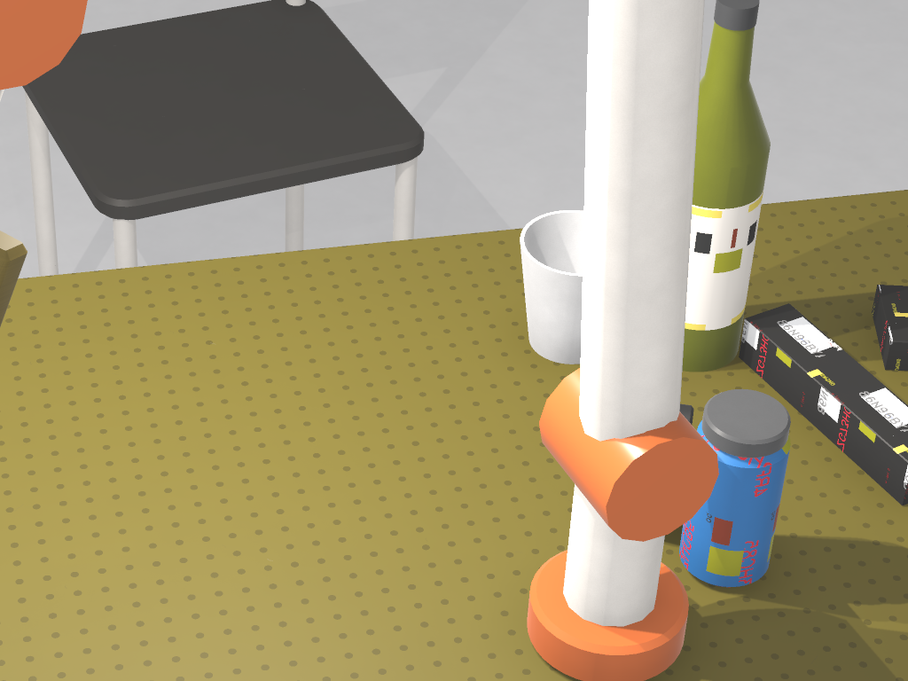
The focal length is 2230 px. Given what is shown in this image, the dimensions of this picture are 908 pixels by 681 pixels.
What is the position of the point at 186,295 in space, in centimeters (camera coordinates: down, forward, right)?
(-3.5, 175.5, -21.0)

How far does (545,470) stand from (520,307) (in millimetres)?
198

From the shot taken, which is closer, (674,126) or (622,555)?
(674,126)

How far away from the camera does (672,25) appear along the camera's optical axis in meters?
1.160

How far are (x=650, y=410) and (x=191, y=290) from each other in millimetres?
549

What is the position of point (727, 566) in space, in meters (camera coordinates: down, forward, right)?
(0.152, 1.498, 0.184)

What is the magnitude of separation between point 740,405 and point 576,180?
2.193 m

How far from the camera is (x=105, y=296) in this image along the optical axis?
1.749 metres

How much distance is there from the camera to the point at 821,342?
168.0 cm

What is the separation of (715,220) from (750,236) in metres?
0.041

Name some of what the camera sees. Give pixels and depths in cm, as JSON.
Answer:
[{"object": "bottle", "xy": [724, 191], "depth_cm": 160.9}]

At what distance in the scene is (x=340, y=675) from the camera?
143.5 centimetres

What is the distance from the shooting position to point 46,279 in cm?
176.3

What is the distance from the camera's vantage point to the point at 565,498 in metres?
1.583

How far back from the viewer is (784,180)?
12.033 feet

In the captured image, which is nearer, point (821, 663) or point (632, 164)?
point (632, 164)

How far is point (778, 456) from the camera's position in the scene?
145.4 centimetres
